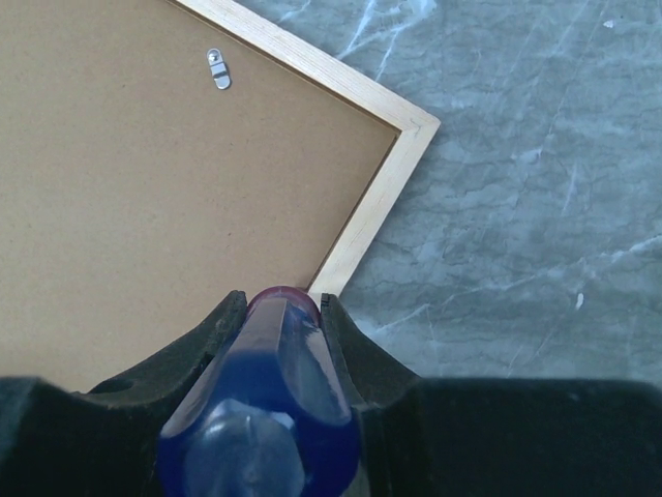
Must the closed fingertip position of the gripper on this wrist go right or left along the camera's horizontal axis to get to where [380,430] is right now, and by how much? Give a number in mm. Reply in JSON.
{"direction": "right", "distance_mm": 21}

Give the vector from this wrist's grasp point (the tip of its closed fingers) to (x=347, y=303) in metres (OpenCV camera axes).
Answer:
(0.024, 0.012, 0.099)

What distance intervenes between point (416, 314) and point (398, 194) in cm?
6.7

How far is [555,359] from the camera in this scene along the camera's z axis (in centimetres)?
25.3

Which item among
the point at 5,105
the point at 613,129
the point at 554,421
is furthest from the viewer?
the point at 613,129

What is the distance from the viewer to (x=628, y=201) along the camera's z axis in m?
0.256

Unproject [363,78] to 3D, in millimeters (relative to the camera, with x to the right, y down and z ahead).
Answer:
(16, -88, 232)

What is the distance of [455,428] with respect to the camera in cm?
3.2

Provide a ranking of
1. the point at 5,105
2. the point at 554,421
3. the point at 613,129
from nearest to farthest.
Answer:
the point at 554,421 < the point at 5,105 < the point at 613,129

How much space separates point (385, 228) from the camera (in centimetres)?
24.9

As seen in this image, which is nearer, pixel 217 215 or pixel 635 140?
pixel 217 215

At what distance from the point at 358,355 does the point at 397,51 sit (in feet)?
0.682

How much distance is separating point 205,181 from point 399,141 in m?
0.103

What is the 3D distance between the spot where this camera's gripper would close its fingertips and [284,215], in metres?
0.094

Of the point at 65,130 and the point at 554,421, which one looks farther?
the point at 65,130

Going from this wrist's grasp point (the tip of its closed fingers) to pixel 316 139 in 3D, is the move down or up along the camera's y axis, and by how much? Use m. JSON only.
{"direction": "up", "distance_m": 0.076}

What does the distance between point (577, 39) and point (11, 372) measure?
35.8cm

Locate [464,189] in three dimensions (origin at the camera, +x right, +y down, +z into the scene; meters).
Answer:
(0.073, -0.032, 0.251)

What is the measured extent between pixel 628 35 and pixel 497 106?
8.3 centimetres

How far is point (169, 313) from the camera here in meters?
0.232

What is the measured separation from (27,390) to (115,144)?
0.229 metres

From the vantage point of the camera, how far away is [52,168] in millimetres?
229

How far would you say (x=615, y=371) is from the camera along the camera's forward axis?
0.836ft

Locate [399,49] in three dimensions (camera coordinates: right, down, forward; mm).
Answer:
(38, -110, 250)

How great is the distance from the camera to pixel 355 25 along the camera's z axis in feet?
0.816

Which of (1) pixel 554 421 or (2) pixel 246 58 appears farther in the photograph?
(2) pixel 246 58

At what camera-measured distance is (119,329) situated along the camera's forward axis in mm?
231
